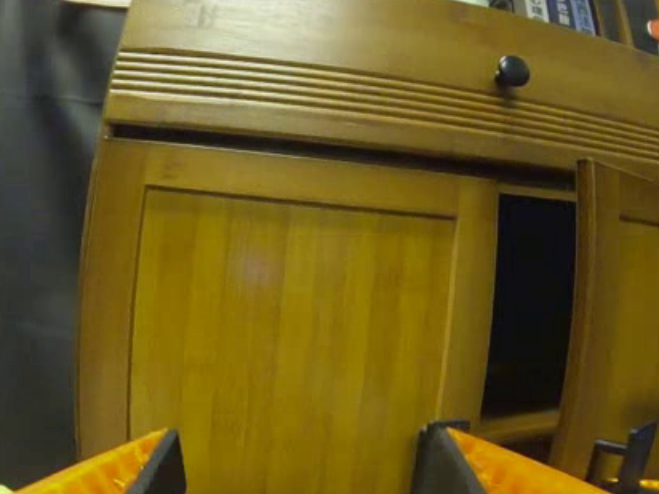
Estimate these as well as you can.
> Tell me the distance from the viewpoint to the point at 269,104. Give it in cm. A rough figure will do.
Estimated at 31 centimeters.
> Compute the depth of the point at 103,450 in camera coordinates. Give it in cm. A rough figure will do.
Close to 27 centimeters.
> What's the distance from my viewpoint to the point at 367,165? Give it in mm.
Approximately 318 millimeters.
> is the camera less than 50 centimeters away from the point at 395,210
Yes.
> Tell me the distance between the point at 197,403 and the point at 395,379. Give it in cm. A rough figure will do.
Just about 12 centimeters.
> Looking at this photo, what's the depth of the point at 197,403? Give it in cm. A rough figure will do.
29 centimeters.
